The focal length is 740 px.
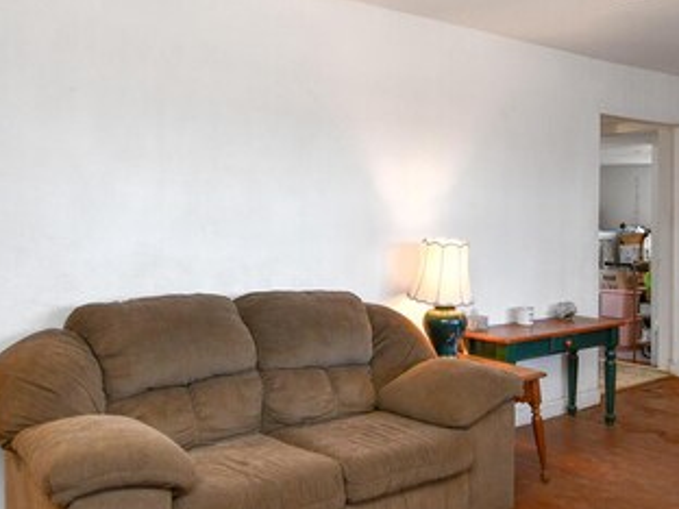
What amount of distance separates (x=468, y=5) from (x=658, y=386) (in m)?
3.53

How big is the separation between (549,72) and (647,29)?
71cm

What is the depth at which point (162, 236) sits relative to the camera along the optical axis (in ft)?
10.8

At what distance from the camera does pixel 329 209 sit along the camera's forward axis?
153 inches

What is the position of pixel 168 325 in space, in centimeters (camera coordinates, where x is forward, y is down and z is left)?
(297, 28, 67)

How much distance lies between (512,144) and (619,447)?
6.42 feet

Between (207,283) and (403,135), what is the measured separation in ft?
4.78

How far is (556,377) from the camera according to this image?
198 inches

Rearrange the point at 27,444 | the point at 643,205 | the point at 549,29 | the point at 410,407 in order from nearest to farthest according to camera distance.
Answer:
the point at 27,444 < the point at 410,407 < the point at 549,29 < the point at 643,205

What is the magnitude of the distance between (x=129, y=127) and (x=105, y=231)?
0.46 metres

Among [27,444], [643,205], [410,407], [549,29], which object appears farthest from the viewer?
[643,205]

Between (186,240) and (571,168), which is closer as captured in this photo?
(186,240)

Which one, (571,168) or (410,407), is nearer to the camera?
(410,407)

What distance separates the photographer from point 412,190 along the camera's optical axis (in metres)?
4.23

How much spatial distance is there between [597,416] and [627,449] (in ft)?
2.42

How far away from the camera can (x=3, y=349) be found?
2.91 metres

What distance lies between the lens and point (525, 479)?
3.76m

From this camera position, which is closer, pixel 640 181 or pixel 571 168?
pixel 571 168

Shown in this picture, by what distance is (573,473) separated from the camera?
386cm

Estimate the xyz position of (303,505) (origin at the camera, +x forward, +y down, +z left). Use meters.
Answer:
(2.50, 0.84, 0.12)

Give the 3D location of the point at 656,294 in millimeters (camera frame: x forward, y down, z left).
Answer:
(6295, 345, -2720)

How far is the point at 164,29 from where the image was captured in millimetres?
3282

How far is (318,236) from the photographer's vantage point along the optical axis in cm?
383
